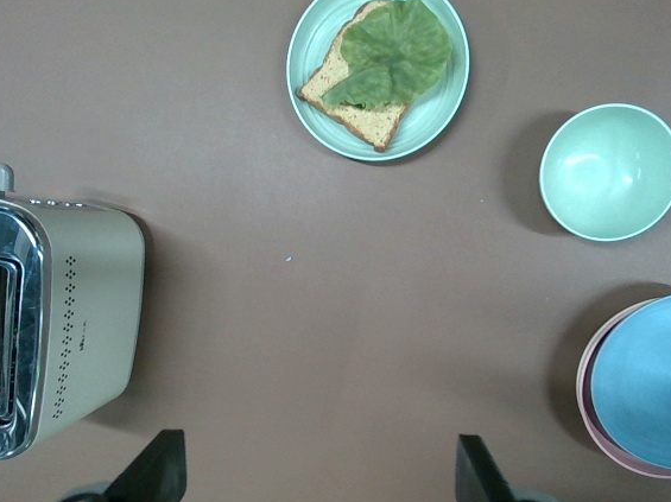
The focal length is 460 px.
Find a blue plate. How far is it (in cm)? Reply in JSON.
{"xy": [659, 372], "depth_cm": 50.8}
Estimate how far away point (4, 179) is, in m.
0.455
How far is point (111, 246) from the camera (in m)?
0.499
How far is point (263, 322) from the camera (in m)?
0.575
